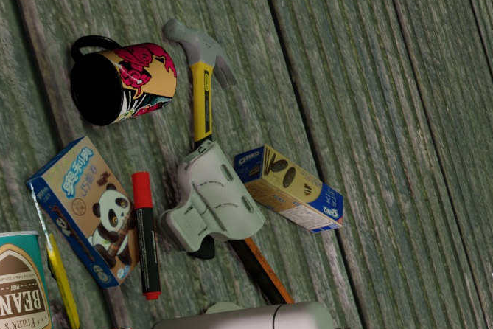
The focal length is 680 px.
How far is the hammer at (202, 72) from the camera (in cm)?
92.0
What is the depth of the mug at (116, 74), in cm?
79.9
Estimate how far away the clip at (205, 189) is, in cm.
84.1
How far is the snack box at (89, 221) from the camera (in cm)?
75.9
